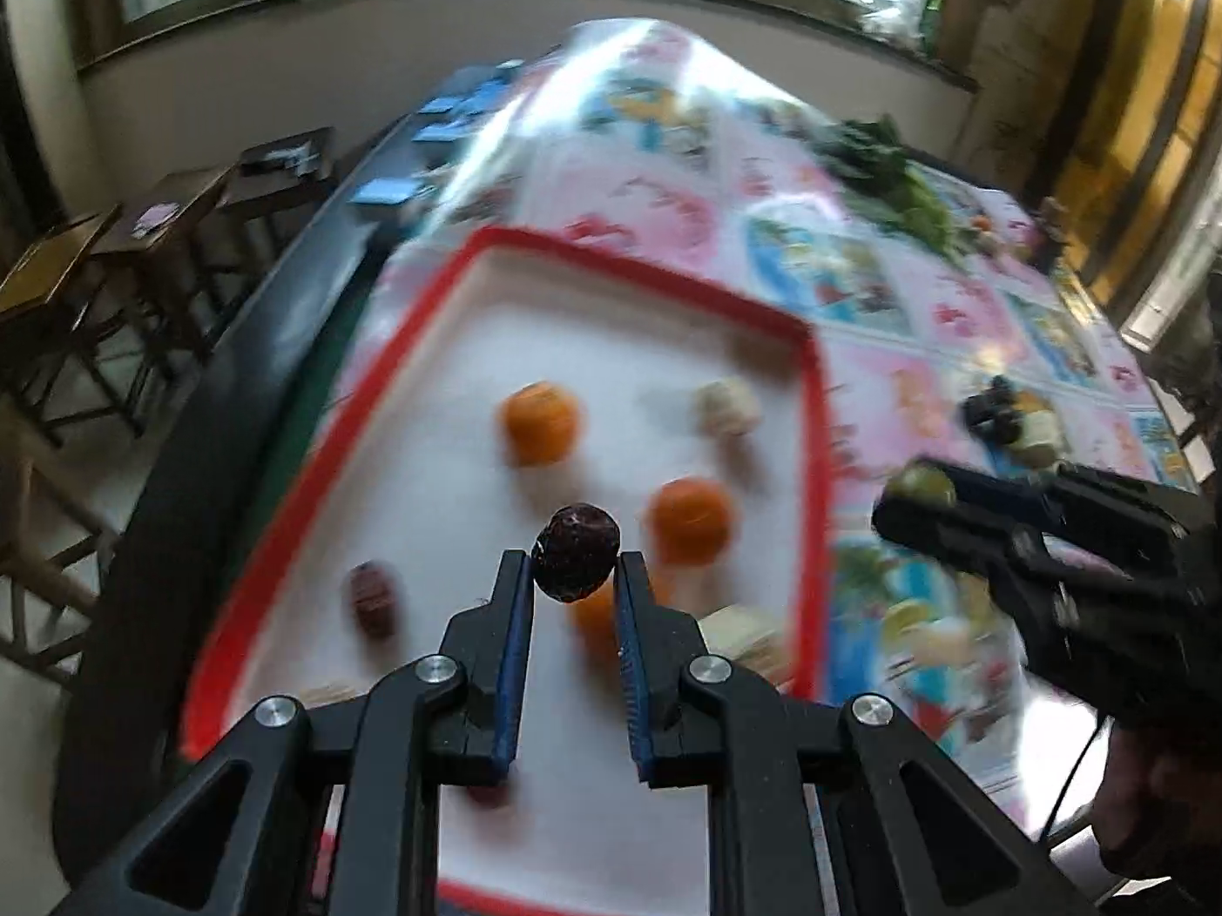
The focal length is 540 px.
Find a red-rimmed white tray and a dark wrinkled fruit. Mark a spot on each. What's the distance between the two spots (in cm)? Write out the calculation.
Red-rimmed white tray: pixel (509, 243), depth ≈ 29.2 cm
Dark wrinkled fruit: pixel (576, 552), depth ≈ 11.5 cm
Offset in the image plane ≈ 13.7 cm
Depth offset = 29.2 - 11.5 = 17.7 cm
Straight-line distance = √(offset in the image plane² + depth offset²) = √(13.7² + 17.7²) = 22.4 cm
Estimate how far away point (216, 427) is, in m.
0.235
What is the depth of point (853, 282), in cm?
36.1
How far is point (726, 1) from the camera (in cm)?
94.3
